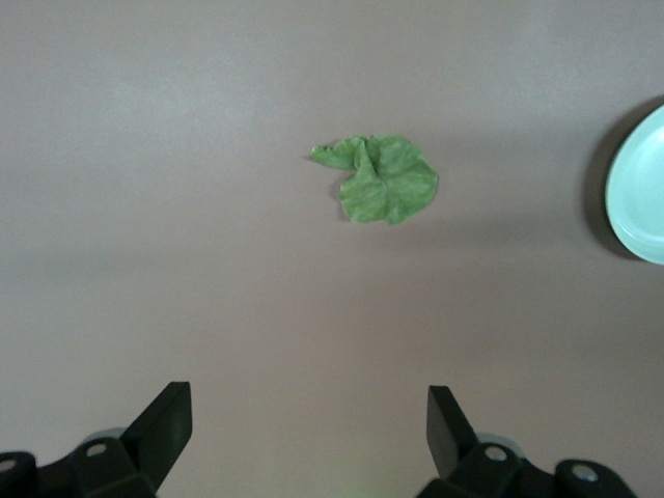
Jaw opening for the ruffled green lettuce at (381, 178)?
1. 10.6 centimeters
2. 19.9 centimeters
1
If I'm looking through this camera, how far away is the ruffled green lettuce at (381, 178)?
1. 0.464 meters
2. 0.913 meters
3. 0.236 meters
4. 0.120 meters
1
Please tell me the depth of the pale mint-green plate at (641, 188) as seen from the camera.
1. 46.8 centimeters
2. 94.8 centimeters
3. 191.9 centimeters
1
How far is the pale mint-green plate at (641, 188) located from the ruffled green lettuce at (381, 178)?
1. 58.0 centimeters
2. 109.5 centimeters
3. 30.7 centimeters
3
